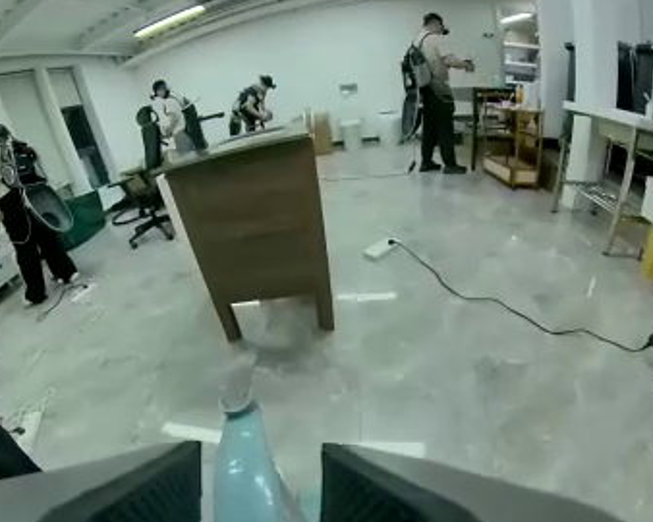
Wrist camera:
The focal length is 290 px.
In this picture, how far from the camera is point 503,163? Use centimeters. 273.7 centimeters
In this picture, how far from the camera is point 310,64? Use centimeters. 452.9 centimeters
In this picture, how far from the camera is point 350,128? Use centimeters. 472.7 centimeters
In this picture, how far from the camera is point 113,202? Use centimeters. 381.9 centimeters
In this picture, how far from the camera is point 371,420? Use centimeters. 82.0 centimeters
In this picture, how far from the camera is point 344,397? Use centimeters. 90.2 centimeters
